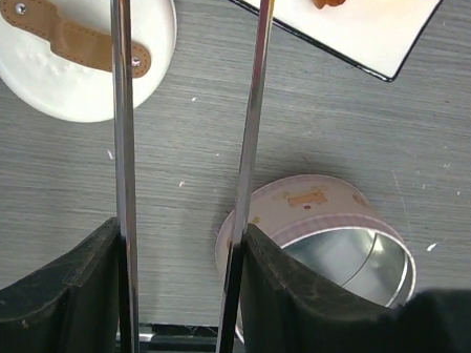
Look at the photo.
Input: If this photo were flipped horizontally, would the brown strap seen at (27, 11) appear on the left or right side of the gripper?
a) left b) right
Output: b)
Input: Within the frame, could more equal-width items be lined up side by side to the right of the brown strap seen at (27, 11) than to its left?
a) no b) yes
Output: b)
